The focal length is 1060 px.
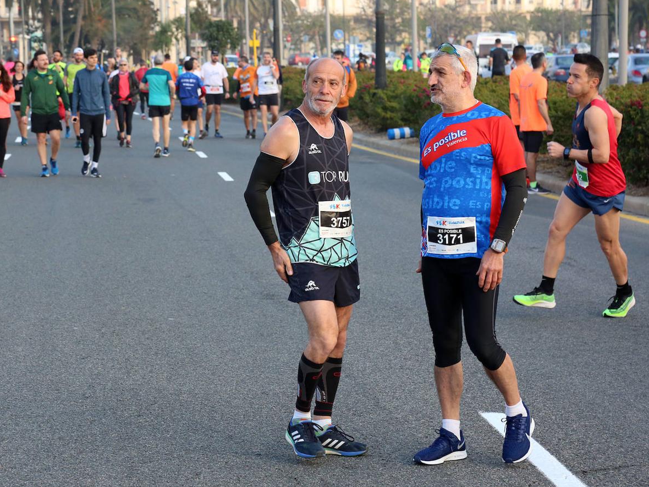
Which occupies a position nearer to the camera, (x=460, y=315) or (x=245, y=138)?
(x=460, y=315)

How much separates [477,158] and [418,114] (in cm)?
1810

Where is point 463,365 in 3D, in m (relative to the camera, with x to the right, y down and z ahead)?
(0.83, 0.73, 6.28)

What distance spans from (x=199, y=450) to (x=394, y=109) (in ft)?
63.7

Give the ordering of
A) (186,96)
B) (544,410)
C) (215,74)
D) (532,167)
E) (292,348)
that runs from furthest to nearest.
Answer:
1. (215,74)
2. (186,96)
3. (532,167)
4. (292,348)
5. (544,410)

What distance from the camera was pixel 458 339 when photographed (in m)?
4.69

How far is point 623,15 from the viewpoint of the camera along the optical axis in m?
17.4

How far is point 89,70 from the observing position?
16.5 metres

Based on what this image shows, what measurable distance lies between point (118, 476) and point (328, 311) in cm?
115

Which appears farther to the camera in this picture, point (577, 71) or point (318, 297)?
point (577, 71)

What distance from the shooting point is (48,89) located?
16079mm

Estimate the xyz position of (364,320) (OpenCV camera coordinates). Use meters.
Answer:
(0.29, 0.54, 7.46)

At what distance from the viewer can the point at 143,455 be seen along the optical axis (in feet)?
15.6

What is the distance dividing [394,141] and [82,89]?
25.8 ft

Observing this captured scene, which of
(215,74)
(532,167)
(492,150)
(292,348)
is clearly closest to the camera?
(492,150)

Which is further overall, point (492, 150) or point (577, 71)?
point (577, 71)

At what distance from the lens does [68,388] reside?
5799 millimetres

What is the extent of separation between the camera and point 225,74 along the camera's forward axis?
1029 inches

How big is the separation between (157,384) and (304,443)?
1455 mm

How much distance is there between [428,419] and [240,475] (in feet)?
3.74

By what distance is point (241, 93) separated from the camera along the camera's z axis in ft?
81.8

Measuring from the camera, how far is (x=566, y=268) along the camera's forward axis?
9383 millimetres

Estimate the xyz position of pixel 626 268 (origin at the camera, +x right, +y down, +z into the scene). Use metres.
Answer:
(2.14, 0.18, 7.49)
